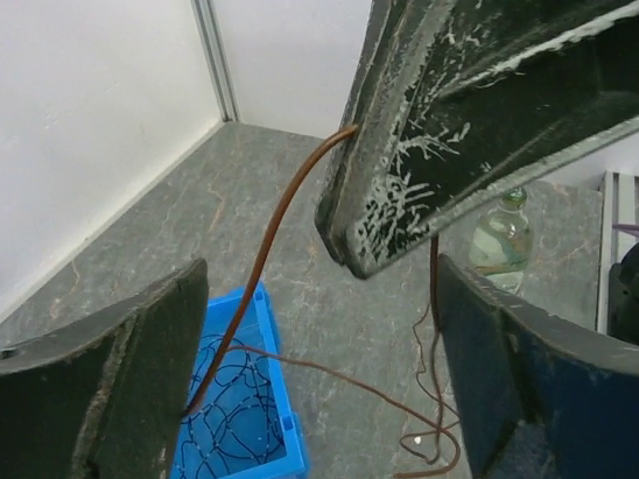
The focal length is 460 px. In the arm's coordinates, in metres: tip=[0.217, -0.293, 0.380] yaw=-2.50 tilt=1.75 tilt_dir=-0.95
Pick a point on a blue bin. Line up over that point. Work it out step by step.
Blue bin: at (243, 442)
Where the gripper would land: below the picture
Gap right in the picture ~ -0.125 m
Gap up in the picture ~ 0.102 m
Picture right, in the arm's axes = (cos(yaw), sin(yaw)) = (cos(-2.50), sin(-2.50)) = (-0.801, -0.598)
Picture up, in the arm's axes = (-sin(yaw), cos(yaw)) = (0.598, -0.801)
Move = gap right * picture right + gap up * picture up = -0.125 * (-0.801, -0.598) + 0.102 * (0.598, -0.801) = (0.161, -0.007) m
Target = tip + move = (0.217, -0.293) + (0.161, -0.007) = (0.378, -0.300) m
Length of the move = sqrt(0.161**2 + (-0.007)**2) = 0.161 m
Lined up before the move (within 0.02 m)? 0.161 >= 0.02, so no
